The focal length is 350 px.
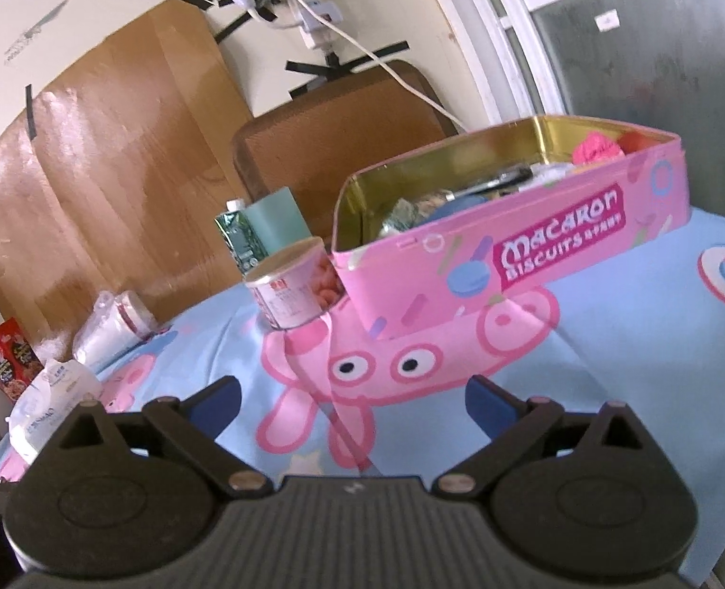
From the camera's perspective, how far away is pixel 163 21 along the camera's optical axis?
1.289 ft

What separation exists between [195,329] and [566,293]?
0.420 m

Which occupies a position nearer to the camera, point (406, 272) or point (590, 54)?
point (406, 272)

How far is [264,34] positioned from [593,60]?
1.656 ft

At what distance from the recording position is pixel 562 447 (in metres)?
0.074

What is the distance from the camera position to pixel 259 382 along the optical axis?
0.243 metres

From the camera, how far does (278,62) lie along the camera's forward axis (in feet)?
1.594

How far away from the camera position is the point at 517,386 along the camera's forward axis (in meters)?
0.158

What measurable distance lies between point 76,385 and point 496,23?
84.7cm

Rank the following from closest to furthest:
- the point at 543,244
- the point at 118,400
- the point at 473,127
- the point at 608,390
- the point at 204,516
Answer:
the point at 204,516, the point at 608,390, the point at 543,244, the point at 118,400, the point at 473,127

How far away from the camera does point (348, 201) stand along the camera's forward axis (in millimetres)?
411

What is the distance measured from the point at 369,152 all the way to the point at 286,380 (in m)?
0.431

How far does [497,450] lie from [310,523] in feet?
0.137

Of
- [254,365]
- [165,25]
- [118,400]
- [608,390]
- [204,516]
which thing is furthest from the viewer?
[165,25]

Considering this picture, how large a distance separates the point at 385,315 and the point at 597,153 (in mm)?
259

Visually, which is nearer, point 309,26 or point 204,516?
point 204,516

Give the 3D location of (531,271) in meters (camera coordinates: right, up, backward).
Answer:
(0.109, 0.015, -0.210)

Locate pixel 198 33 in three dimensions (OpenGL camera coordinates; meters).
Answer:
(-0.268, 0.433, -0.417)

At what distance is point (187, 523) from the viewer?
42 mm

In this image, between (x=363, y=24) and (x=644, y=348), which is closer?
(x=644, y=348)

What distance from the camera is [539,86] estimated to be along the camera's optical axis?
16.31 inches

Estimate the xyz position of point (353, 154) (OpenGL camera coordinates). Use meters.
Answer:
(-0.013, 0.227, -0.543)

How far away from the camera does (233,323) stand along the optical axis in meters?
0.378
